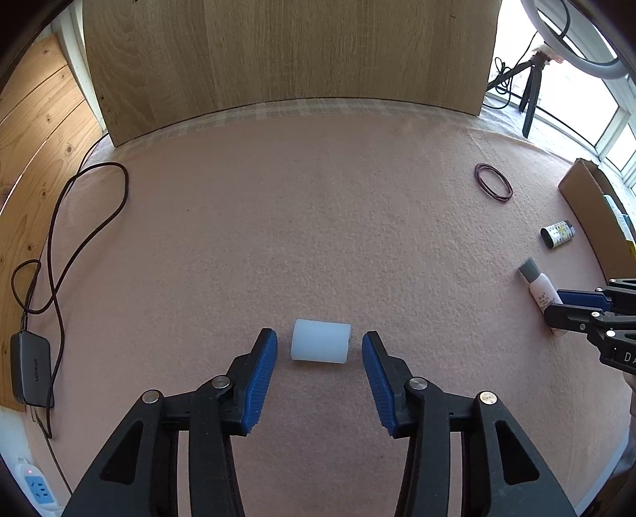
I'm about to grab the white translucent cylinder. How wide is it?
A: 2.8 cm B: 1.4 cm
A
Depth-wise, which is further back, the white translucent cylinder or the pink felt mat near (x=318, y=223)?
A: the pink felt mat B: the white translucent cylinder
A
